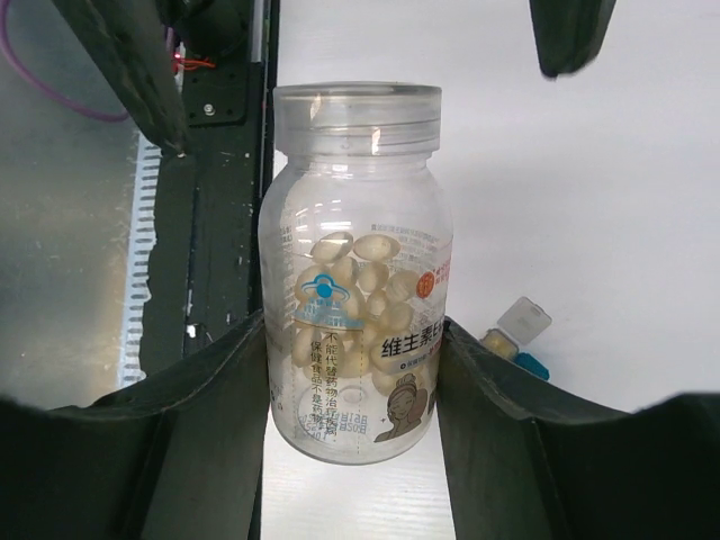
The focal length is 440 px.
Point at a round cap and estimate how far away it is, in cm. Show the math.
Position in the image: (329, 118)
Edges: (276, 119), (439, 119)
Size in the image = 439 - 276 = 163 px
True size ~ 3.5 cm
Depth = focal length * true size / size in the image = 440 * 3.5 / 163 = 9.4 cm
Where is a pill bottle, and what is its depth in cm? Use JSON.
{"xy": [356, 225], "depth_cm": 9.4}
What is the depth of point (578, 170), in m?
0.38
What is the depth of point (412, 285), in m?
0.10
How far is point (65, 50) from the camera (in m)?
0.49
